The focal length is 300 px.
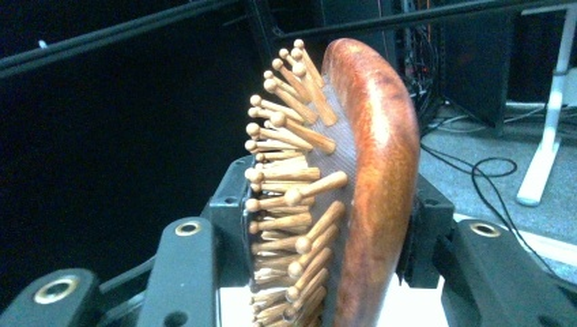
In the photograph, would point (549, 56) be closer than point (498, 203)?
No

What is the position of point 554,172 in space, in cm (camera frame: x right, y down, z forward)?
(108.4, 3.8, 119.4)

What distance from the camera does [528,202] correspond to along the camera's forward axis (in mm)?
1092

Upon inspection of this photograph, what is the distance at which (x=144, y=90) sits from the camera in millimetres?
1003

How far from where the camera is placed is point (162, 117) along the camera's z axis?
1.06 meters

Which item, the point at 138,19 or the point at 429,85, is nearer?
the point at 138,19

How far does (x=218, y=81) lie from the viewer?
3.906ft

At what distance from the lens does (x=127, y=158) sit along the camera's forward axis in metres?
1.00

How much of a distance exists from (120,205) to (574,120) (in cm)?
202.5

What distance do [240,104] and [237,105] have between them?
14 mm

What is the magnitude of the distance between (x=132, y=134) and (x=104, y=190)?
0.20m

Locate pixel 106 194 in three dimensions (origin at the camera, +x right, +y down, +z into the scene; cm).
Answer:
(-60.2, 10.3, 97.7)

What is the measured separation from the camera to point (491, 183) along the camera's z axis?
1.23 m

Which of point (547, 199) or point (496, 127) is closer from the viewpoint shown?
point (547, 199)

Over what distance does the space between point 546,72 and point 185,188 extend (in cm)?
168.4

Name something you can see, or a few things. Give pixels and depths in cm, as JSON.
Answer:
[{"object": "brush", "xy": [373, 191], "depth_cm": 6.4}]

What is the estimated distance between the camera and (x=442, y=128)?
5.453 feet

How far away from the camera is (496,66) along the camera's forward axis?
126.7 cm
